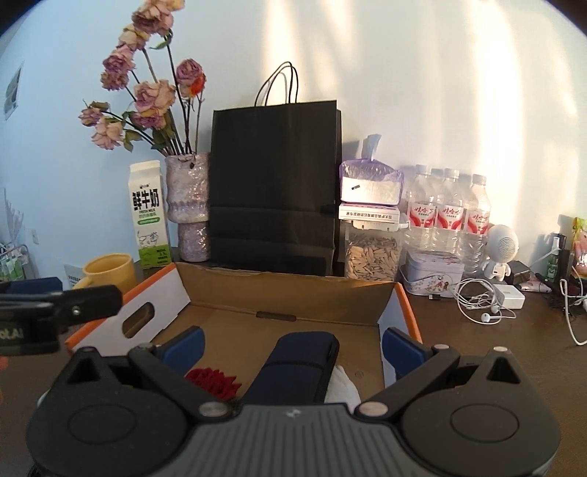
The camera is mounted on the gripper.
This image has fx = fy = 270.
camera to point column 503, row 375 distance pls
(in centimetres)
6.5
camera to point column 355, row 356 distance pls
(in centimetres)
30.9
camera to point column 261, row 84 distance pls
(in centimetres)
51.0
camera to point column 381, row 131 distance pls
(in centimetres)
49.3
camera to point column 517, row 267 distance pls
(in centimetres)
46.7
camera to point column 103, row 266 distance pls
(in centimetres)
40.1
